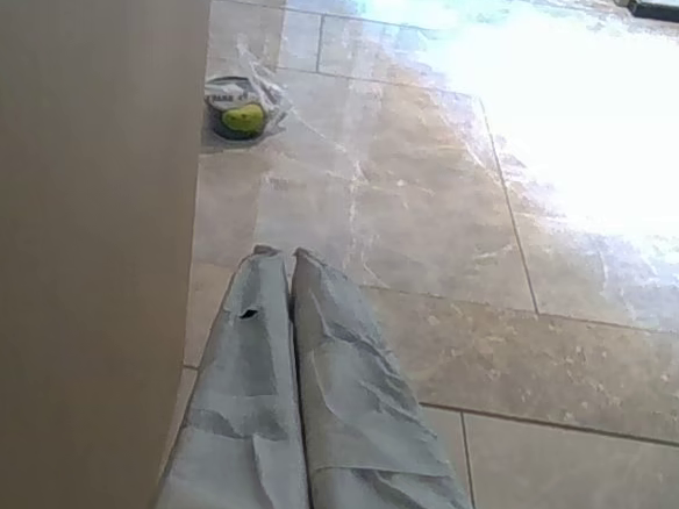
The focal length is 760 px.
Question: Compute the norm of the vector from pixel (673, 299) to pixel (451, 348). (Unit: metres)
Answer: 0.483

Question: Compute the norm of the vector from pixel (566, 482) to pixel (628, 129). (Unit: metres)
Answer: 1.205

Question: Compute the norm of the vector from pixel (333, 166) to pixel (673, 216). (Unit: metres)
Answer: 0.722

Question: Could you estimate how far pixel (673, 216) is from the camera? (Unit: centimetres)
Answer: 173.0

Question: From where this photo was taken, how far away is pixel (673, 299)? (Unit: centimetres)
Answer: 148.6

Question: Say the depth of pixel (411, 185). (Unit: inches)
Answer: 65.0

